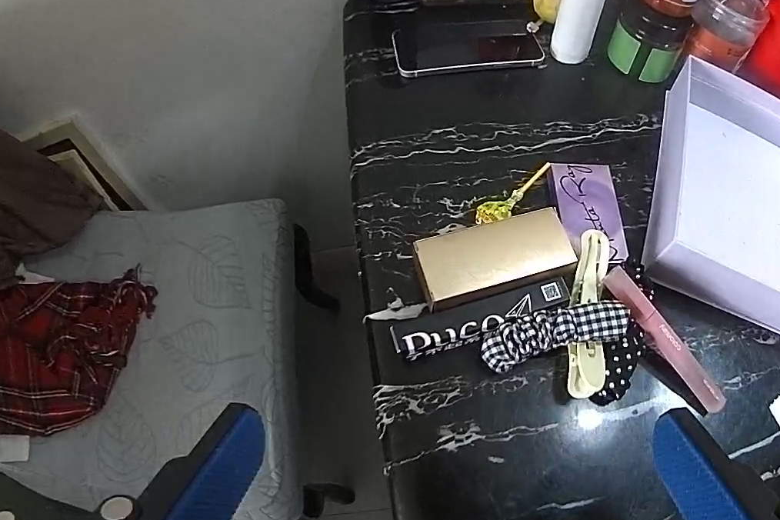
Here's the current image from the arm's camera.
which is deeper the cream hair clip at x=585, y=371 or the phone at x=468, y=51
the phone
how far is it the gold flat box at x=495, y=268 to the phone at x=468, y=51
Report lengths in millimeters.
248 mm
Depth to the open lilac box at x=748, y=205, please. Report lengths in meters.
0.37 m
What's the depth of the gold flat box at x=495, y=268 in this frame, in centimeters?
30 cm
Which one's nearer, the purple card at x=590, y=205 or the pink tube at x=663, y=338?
the pink tube
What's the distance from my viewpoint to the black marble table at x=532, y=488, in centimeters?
28 cm
